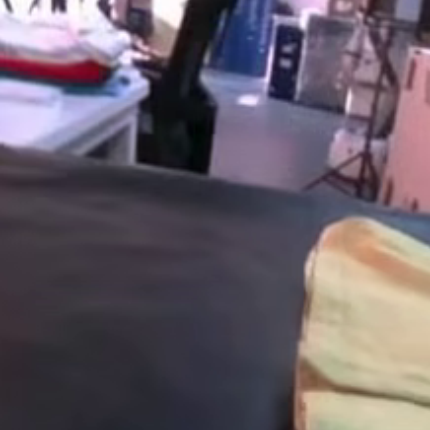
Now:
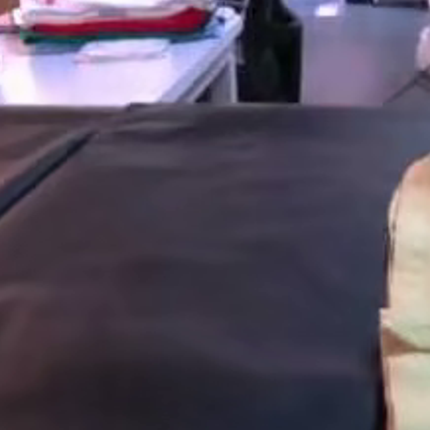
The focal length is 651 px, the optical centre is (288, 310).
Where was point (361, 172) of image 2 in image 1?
[235, 253]
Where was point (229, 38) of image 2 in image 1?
[131, 100]
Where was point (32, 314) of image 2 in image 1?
out of view
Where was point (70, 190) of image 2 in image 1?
out of view
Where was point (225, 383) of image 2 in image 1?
out of view
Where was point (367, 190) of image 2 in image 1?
[237, 273]
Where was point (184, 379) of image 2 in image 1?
out of view
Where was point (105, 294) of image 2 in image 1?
out of view
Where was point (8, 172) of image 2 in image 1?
out of view
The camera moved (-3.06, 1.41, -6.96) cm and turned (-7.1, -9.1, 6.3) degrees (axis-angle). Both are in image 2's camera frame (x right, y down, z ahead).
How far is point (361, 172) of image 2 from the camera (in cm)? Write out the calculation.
Same point in image 1: (235, 253)
Lens distortion: small
Without the rotation = (235, 253) rotated by (7.1, 9.1, -6.3) degrees = (328, 171)
Disparity in x = 328 - 361 = -33 px
Pixels from centre = 328 - 288 = 40 px
Depth = (focal length × move right - pixels from centre × move ahead) / disparity = (651 × (-3.06) - 40 × (-6.96)) / (-33) = (-1992.06 - (-278.4)) / (-33) = -1713.66 / (-33) = 51.9 cm
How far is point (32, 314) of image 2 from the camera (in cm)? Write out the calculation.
Same point in image 1: out of view, so can't triangulate
Depth by eye ≈ 35.3 cm
